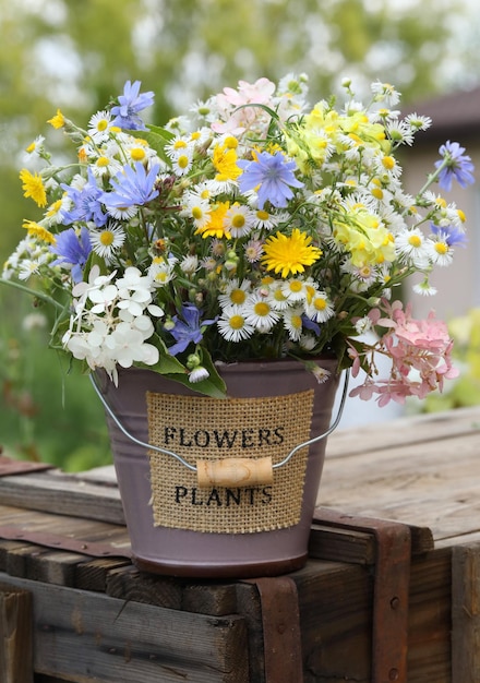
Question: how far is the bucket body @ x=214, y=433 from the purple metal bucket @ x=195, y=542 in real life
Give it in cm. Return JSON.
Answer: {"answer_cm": 6.6}

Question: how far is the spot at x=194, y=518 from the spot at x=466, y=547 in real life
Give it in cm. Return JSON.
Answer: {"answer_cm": 20.1}

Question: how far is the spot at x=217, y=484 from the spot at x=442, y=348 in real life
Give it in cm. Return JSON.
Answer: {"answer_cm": 15.2}

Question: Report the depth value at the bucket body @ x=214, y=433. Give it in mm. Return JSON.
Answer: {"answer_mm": 887}

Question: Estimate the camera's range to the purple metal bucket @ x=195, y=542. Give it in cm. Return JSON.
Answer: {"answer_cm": 90.3}

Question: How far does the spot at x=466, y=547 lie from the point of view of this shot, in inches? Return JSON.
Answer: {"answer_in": 39.4}

